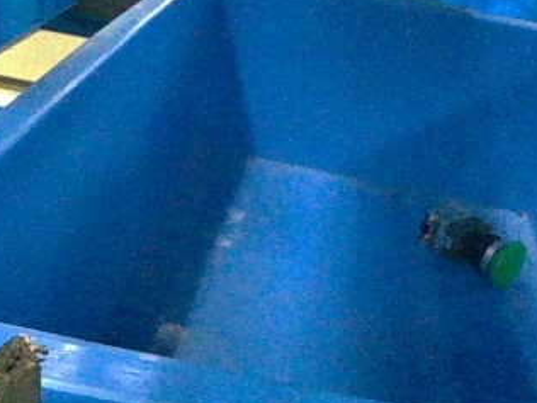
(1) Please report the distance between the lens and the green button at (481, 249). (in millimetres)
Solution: The distance between the lens and the green button at (481, 249) is 512 mm.
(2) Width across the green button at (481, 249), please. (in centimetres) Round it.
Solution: Edge to edge, the green button at (481, 249) spans 4 cm.
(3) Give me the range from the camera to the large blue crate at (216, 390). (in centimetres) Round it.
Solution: Along the camera's viewing axis, the large blue crate at (216, 390) is 15 cm out.
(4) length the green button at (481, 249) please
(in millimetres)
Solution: Lengthwise, the green button at (481, 249) comes in at around 80 mm.
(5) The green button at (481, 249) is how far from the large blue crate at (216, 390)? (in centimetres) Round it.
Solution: A string stretched from the large blue crate at (216, 390) to the green button at (481, 249) would measure 40 cm.
